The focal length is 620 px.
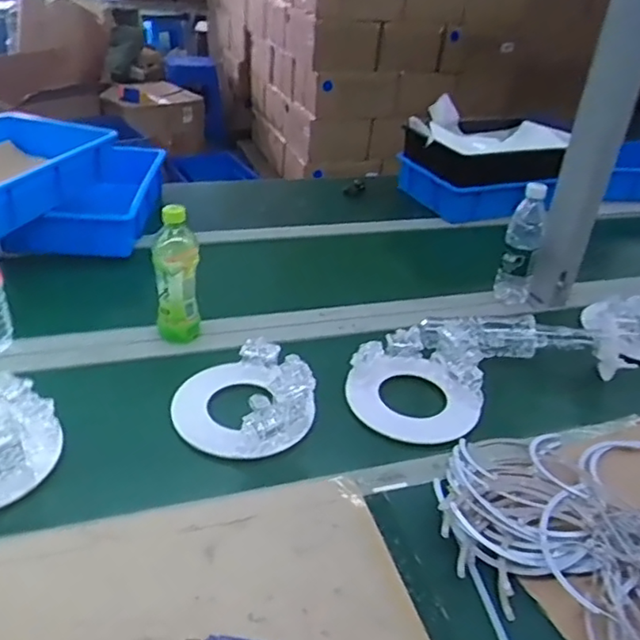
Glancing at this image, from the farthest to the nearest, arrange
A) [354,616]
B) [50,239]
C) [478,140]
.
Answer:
[478,140] > [50,239] > [354,616]

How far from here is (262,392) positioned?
0.924 metres

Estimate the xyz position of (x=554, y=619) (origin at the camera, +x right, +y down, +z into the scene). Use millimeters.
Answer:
(238, 303, 632)

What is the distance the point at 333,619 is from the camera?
0.618 metres

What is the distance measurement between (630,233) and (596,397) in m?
0.799

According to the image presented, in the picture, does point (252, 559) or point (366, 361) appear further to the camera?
point (366, 361)

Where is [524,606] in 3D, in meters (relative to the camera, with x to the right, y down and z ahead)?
(0.210, 0.293, 0.639)

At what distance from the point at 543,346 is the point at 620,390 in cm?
15.5

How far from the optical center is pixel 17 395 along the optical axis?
808 millimetres

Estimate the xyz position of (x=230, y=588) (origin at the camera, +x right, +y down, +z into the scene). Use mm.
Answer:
(-91, 272, 630)

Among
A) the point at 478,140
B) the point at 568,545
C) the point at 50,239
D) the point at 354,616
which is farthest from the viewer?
the point at 478,140

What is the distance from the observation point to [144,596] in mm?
627

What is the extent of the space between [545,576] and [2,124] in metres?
1.325

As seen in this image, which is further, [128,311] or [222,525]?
[128,311]

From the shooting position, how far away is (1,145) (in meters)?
1.336

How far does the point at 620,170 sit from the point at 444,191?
1.270 feet

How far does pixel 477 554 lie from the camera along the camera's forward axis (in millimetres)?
680

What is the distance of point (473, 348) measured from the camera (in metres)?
0.993

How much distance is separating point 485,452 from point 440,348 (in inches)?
8.08

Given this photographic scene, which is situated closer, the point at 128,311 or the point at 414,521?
the point at 414,521

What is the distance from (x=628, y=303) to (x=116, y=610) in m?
0.893

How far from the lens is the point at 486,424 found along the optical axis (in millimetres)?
1098

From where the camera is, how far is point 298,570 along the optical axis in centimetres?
64.8
